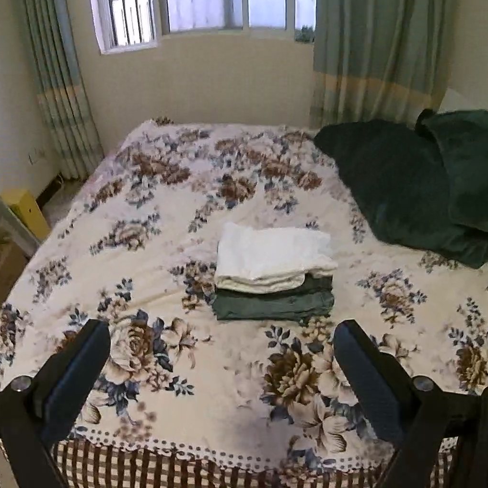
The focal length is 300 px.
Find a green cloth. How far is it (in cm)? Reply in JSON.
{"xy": [312, 298], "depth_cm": 72.5}
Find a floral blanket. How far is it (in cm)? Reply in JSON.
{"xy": [240, 426], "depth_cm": 55.1}
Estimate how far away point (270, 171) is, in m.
1.242
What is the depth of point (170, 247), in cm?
94.6
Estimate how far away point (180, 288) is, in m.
0.830
